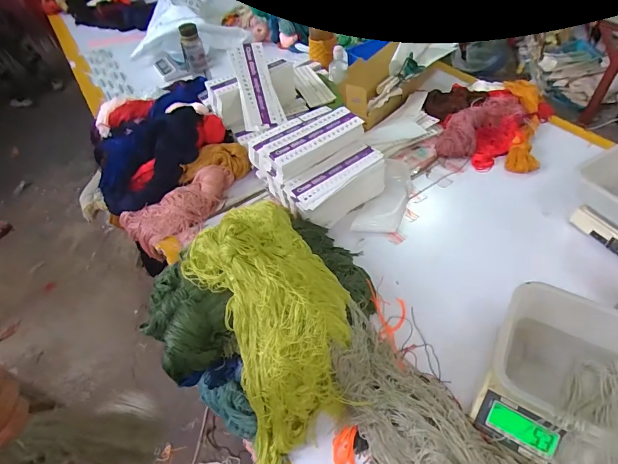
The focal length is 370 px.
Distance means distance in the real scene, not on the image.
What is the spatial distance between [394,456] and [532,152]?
0.88m

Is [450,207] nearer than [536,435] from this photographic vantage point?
No

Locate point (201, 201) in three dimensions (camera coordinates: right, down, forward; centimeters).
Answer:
(-26.9, -7.7, 92.2)

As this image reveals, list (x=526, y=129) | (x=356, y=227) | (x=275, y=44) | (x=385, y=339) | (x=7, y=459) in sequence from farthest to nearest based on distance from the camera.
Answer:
(x=275, y=44), (x=526, y=129), (x=356, y=227), (x=385, y=339), (x=7, y=459)

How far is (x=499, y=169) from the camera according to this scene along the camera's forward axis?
1.01 m

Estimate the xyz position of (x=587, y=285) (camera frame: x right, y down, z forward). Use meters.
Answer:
(0.567, 0.108, 0.750)

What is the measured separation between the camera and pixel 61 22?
5.949ft

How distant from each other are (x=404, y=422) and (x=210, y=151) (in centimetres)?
79.1

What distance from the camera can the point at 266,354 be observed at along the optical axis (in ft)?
1.99

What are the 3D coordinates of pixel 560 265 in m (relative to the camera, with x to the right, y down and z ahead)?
(0.535, 0.071, 0.784)

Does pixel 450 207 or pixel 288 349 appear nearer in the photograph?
pixel 288 349

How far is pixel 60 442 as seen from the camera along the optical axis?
0.31 m

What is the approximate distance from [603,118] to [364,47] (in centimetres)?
164.7

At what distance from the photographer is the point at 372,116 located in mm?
1084

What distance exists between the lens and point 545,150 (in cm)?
103.1

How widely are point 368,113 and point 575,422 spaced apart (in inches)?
33.81

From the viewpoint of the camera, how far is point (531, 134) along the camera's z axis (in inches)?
42.12

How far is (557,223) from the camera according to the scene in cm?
87.0

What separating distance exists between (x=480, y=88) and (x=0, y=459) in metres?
1.37

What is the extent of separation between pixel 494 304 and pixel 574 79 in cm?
209.0

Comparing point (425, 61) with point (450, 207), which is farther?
point (425, 61)

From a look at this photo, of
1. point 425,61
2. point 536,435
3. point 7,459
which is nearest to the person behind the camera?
point 7,459

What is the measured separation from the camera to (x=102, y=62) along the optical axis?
5.054 feet
